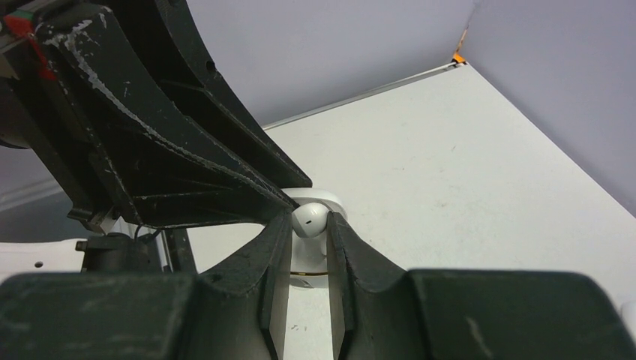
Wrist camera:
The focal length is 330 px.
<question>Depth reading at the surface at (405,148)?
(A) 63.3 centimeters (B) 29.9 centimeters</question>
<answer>(A) 63.3 centimeters</answer>
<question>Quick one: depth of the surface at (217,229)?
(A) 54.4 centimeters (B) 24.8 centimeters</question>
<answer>(A) 54.4 centimeters</answer>
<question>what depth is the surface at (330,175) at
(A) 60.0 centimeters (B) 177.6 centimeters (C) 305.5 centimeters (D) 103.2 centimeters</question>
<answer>(A) 60.0 centimeters</answer>
